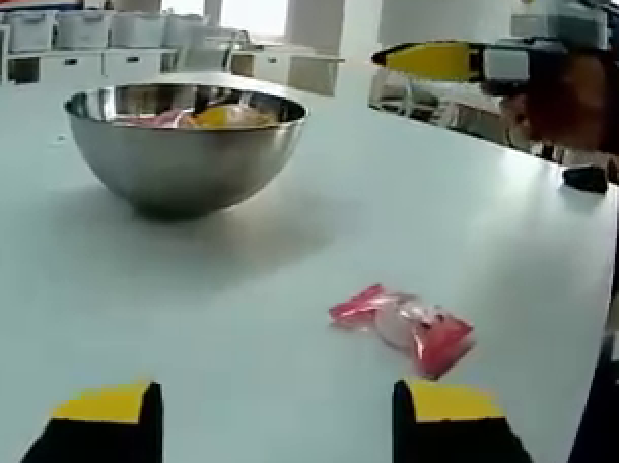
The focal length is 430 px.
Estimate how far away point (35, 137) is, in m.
0.52
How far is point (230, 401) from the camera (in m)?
0.17
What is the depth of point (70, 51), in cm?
217.2
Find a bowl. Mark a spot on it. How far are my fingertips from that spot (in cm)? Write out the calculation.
Where the fingertips would meet: at (269, 345), depth: about 12.4 cm
Bowl: at (179, 173), depth: about 27.6 cm
Forward = object depth - fingertip depth = 27.6 - 12.4 = 15.2 cm
Right of the fingertips: about -6.2 cm
Down from the fingertips: about -5.5 cm
Total distance = sqrt(forward^2 + right^2 + down^2) = sqrt(15.2^2 + (-6.2)^2 + (-5.5)^2) = 17.3 cm
